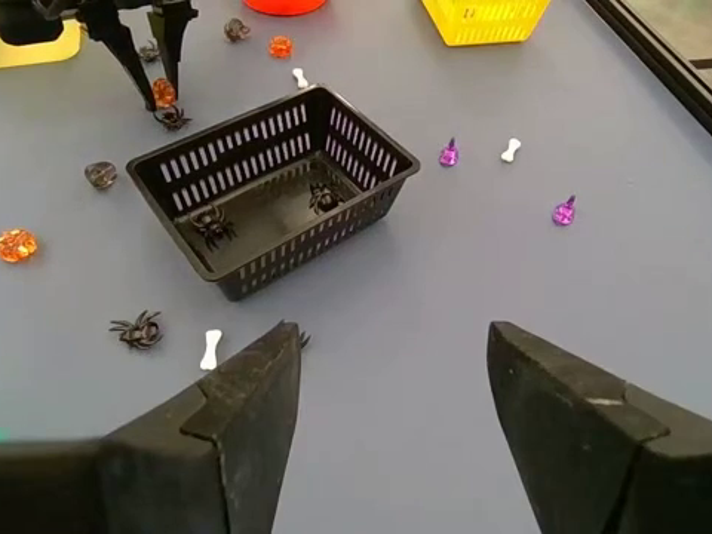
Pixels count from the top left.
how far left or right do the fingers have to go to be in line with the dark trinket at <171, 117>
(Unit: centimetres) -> left 16.3 cm
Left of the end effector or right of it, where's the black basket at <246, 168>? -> left
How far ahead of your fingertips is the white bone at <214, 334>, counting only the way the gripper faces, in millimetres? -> roughly 161 mm
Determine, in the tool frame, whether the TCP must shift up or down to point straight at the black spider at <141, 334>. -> down
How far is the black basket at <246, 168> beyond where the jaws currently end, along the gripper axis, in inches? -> roughly 10.2 in
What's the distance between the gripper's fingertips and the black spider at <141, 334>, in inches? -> roughly 8.9 in
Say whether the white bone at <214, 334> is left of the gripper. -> yes
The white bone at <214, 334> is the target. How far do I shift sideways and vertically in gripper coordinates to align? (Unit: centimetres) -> left 9.2 cm, then down 8.5 cm
